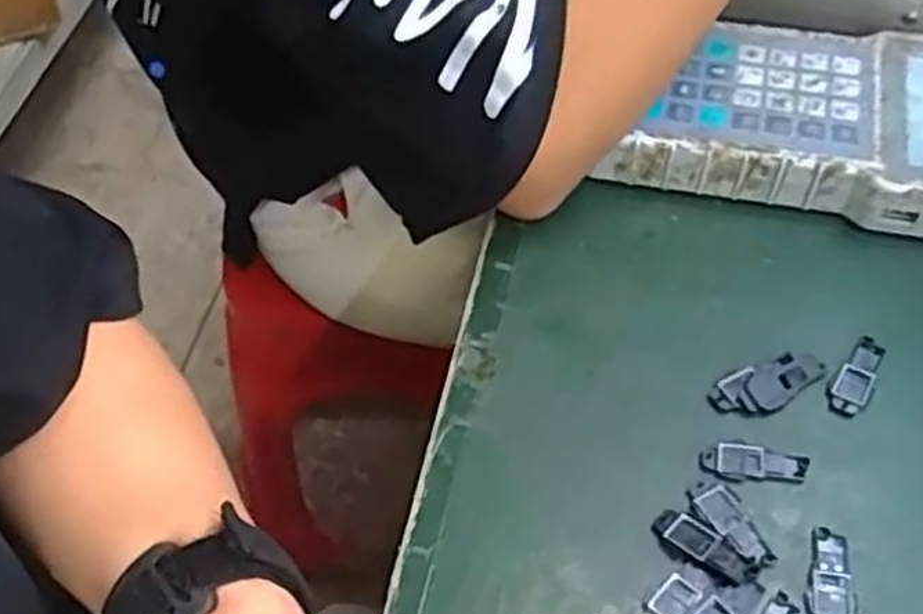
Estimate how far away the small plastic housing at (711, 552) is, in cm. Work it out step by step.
Endpoints: (657, 517), (755, 577)
Physical size ≈ 4.3 cm
Size in the image = √((755 - 657)² + (577 - 517)²) = 115 px
Focal length ≈ 920 px
Depth = focal length × physical size / size in the image = 920 × 4.3 / 115 = 34.4 cm
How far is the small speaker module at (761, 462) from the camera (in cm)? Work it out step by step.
Endpoints: (699, 459), (810, 463)
Physical size ≈ 4.3 cm
Size in the image = √((810 - 699)² + (463 - 459)²) = 111 px
Depth = focal length × physical size / size in the image = 920 × 4.3 / 111 = 35.6 cm
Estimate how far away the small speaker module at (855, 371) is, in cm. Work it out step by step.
Endpoints: (879, 345), (836, 413)
Physical size ≈ 3.3 cm
Size in the image = √((879 - 836)² + (413 - 345)²) = 80 px
Depth = focal length × physical size / size in the image = 920 × 3.3 / 80 = 38.0 cm
